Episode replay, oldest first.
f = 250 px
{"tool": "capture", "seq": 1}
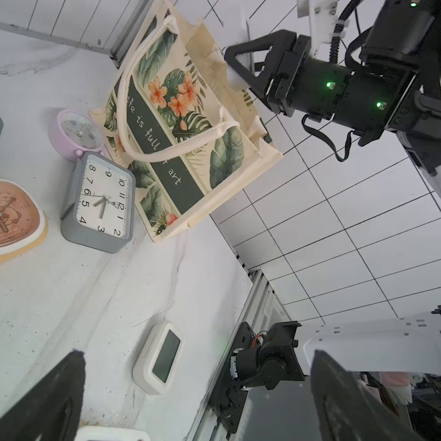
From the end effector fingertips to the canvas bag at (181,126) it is 35.2 cm.
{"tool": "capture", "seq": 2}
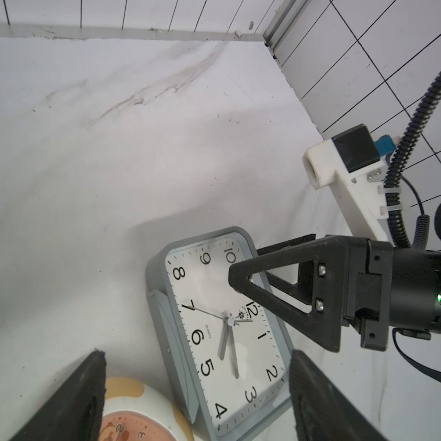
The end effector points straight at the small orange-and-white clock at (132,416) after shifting 3.7 cm to the left and 8.1 cm down.
